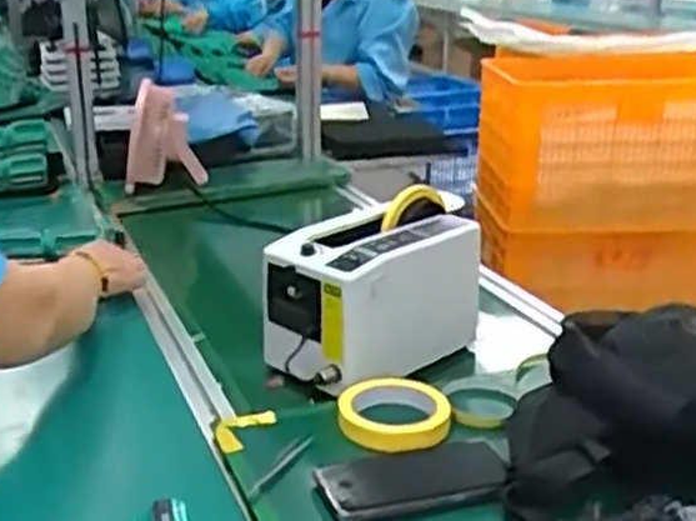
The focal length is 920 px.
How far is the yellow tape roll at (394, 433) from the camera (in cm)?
84.6
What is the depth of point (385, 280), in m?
0.927
